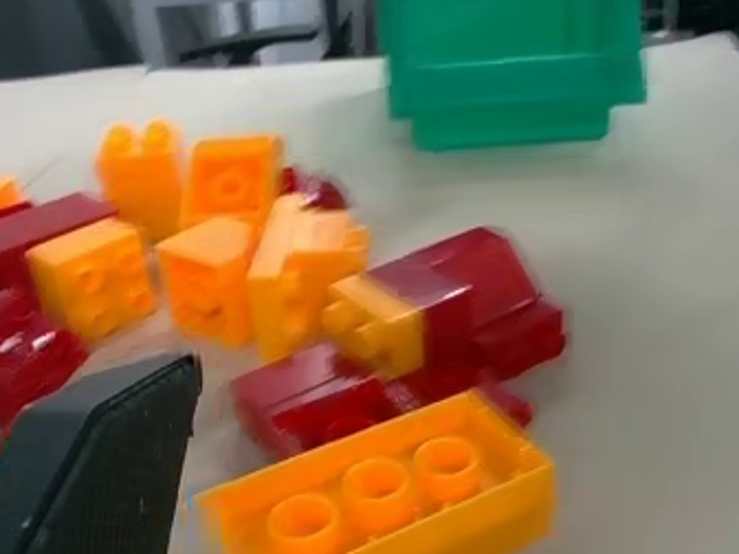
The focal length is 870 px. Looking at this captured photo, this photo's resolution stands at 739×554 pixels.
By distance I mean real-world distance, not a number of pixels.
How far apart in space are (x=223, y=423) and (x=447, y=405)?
0.09m

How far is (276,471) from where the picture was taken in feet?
0.55

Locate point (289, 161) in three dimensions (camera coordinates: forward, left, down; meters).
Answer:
(0.460, 0.041, -0.059)

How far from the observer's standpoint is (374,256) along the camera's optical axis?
34.8 centimetres

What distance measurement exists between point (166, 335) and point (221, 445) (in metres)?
0.07

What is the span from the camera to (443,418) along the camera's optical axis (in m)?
0.19

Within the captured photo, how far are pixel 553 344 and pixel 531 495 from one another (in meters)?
0.10

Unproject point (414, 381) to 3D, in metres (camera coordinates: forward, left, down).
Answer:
(0.237, -0.012, 0.029)

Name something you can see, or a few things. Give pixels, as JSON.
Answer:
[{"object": "teal bin", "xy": [509, 69]}]

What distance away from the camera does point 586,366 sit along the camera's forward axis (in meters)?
0.26

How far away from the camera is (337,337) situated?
0.825 feet

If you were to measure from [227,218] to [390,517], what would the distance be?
6.68 inches

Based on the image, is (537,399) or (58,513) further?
(537,399)

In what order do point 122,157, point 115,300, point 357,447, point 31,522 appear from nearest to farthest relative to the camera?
point 31,522
point 357,447
point 115,300
point 122,157

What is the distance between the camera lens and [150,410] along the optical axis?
0.09 m

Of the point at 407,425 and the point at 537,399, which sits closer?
the point at 407,425

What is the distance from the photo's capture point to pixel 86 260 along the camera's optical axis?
0.29m

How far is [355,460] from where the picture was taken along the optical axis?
17.7 cm
